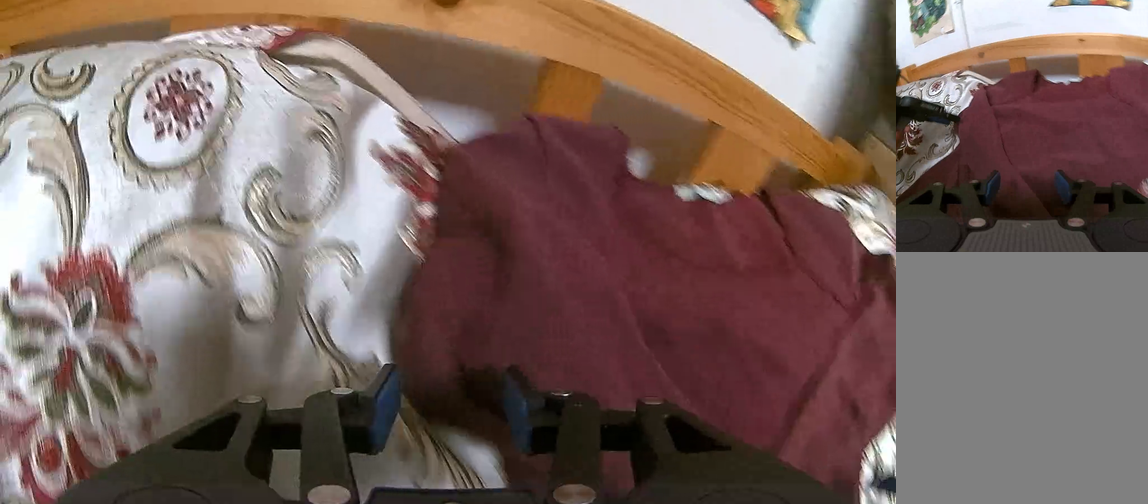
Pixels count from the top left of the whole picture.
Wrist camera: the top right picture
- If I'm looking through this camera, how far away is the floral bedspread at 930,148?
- 36.2 centimetres
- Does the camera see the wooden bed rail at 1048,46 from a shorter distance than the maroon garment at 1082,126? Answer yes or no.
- no
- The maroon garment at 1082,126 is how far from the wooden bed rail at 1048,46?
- 25.1 centimetres
